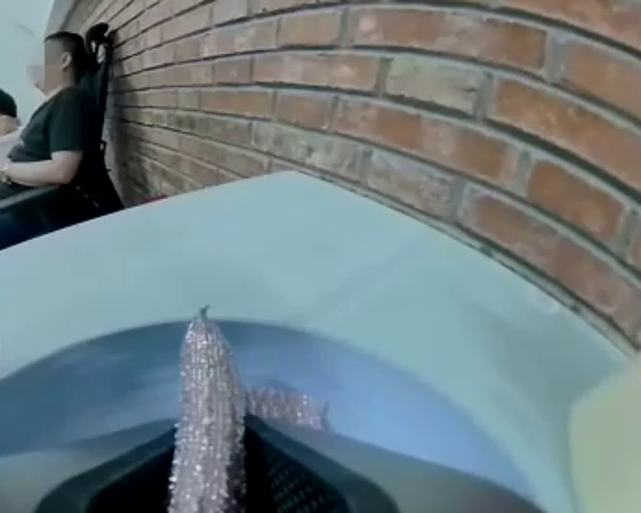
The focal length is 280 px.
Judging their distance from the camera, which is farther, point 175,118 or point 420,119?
point 175,118

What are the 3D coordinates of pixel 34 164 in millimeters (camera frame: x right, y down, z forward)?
(-865, -331, 571)

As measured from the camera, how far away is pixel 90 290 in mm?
158

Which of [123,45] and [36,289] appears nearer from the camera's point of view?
[36,289]

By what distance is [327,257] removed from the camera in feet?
0.83

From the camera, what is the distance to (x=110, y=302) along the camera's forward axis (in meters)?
0.15

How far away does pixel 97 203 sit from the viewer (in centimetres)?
86.9

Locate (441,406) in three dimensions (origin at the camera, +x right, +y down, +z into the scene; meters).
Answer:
(0.055, 0.061, 0.114)

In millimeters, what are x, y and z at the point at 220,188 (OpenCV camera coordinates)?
(-128, -92, 353)

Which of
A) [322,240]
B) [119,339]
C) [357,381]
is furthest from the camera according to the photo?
[322,240]

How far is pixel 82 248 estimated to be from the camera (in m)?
0.20

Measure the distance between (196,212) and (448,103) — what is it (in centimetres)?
30.2

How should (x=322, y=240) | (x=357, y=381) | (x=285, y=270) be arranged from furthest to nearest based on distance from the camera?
(x=322, y=240)
(x=285, y=270)
(x=357, y=381)

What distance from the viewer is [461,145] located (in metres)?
0.31

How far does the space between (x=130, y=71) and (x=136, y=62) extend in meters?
0.07

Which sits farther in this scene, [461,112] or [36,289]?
[461,112]

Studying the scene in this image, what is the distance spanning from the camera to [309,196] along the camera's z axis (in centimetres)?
37.2

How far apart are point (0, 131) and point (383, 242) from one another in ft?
6.92

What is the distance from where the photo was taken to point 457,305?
0.23 m

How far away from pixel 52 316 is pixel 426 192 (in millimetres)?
395

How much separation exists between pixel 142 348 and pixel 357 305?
0.481 feet

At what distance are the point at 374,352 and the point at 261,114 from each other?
444mm

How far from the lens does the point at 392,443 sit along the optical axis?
0.364 ft
